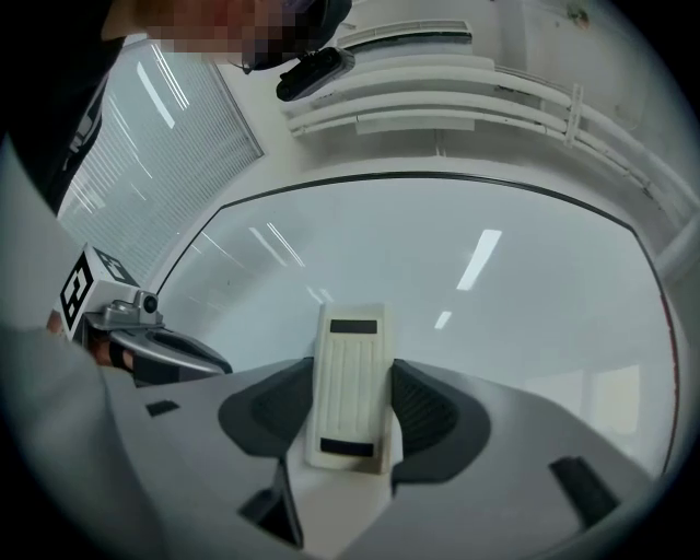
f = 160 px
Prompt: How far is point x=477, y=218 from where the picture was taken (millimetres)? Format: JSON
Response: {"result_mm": 168}

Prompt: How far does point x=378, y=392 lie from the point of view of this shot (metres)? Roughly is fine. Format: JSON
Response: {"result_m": 0.09}

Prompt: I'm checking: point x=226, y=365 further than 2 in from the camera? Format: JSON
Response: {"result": true}

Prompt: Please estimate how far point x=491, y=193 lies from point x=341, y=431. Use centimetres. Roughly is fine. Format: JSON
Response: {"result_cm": 32}

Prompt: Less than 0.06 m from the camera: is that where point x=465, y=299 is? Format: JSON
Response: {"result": false}

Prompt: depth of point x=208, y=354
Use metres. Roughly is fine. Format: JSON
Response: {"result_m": 0.10}

